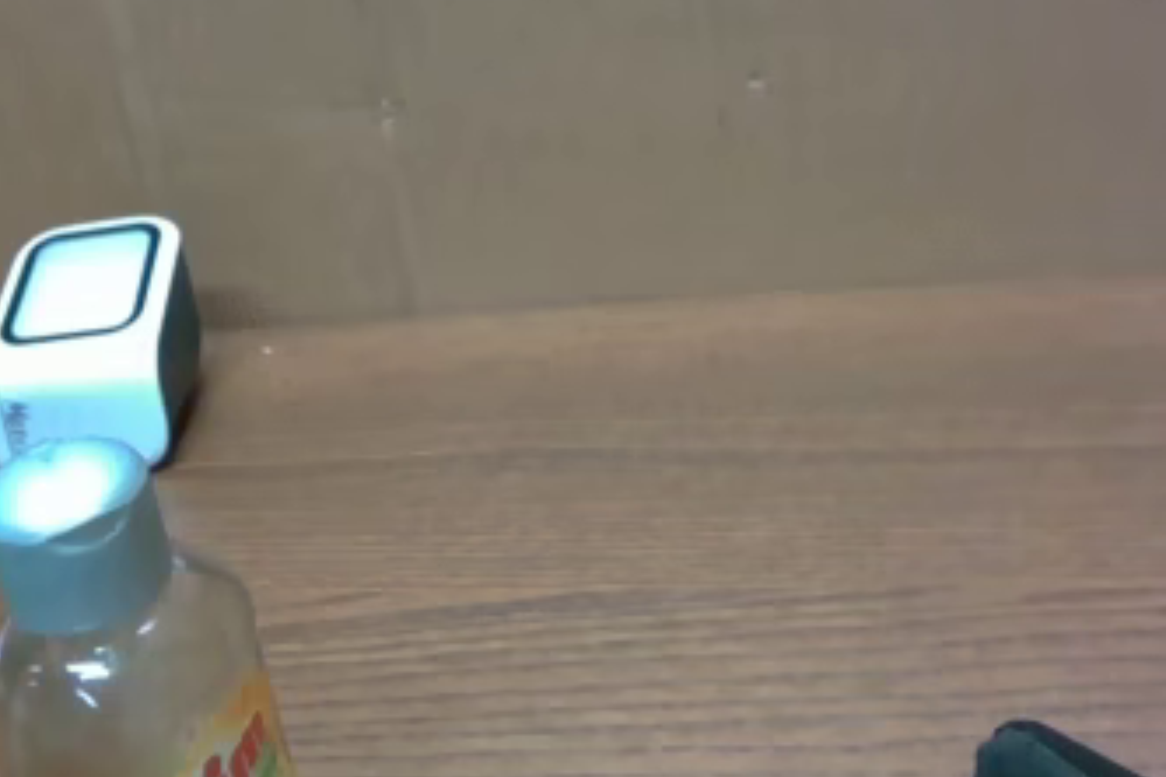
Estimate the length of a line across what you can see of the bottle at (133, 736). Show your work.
Physical size ≈ 5.1 cm
Opposite edges: (2, 776), (271, 696)
Apparent size = sqrt((271 - 2)^2 + (776 - 696)^2) = 281 px
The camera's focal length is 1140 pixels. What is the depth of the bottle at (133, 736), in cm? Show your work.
Depth = focal length * physical size / apparent size = 1140 * 5.1 / 281 = 20.7 cm
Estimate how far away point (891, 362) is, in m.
0.526
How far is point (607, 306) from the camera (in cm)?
63.4
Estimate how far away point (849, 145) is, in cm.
57.2
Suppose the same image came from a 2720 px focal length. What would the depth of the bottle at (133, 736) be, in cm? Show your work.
Depth = focal length * physical size / apparent size = 2720 * 5.1 / 281 = 49.4 cm
